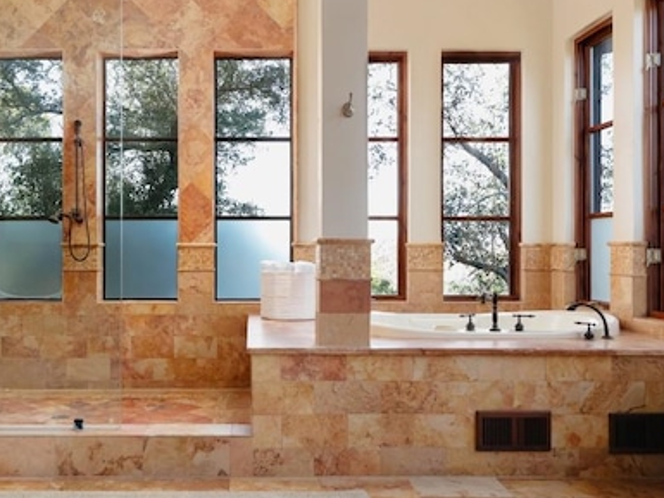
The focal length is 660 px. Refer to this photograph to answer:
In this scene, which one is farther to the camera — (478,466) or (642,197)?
(642,197)

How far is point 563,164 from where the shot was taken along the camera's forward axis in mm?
4814

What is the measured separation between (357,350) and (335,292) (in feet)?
1.00

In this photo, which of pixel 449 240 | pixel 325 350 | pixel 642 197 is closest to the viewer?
pixel 325 350

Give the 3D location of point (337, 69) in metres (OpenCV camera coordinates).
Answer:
(0.02, -0.87, 3.23)

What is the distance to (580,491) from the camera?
3.09 meters

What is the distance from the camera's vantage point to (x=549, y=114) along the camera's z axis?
194 inches

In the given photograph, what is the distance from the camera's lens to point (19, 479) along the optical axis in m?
3.01

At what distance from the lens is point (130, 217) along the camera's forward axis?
4.56 metres

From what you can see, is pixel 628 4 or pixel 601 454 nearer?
pixel 601 454

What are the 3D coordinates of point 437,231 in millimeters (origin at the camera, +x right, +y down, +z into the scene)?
(742, -123, 4818)

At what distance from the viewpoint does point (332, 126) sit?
127 inches

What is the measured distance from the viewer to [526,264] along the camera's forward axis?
4898mm

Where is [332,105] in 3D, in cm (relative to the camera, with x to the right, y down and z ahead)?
(-1, -70, 324)

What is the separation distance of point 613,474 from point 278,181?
8.99 ft

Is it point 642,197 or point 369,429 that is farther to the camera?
point 642,197

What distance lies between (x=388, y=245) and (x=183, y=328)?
1591 millimetres

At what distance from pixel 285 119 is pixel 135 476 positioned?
2.67m

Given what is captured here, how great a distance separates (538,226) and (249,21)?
100 inches

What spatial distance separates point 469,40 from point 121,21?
2.46m

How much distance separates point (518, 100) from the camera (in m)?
4.95

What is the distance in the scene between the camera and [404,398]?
3189 millimetres

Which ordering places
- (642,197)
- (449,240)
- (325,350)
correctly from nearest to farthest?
(325,350) < (642,197) < (449,240)
